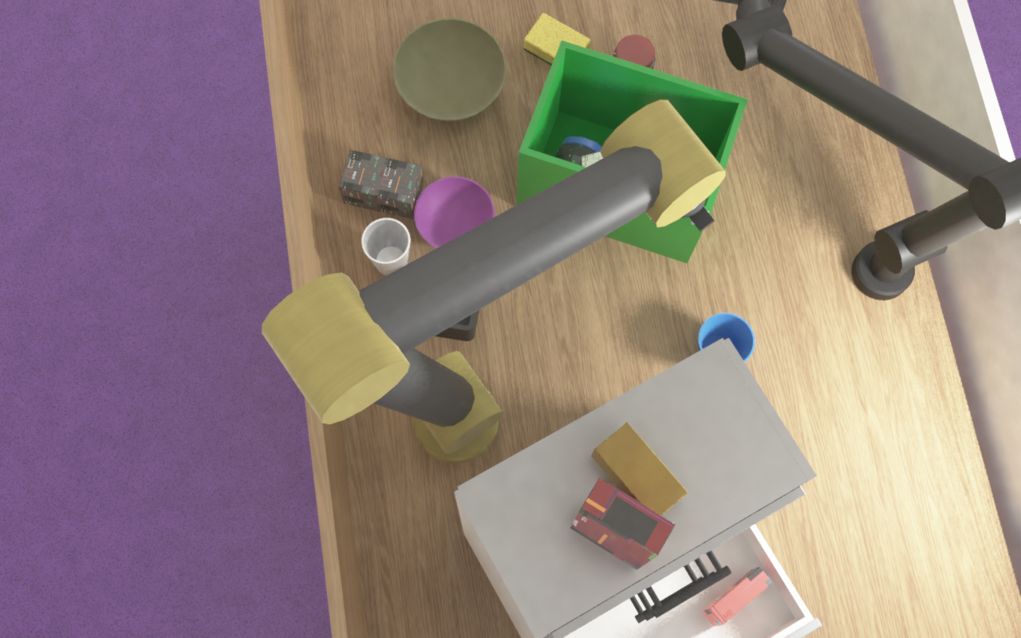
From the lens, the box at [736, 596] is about 5 ft away.
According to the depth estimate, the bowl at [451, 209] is 6 ft from the camera.
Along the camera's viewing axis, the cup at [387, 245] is 6 ft out.
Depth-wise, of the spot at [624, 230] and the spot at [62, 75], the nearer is the spot at [624, 230].
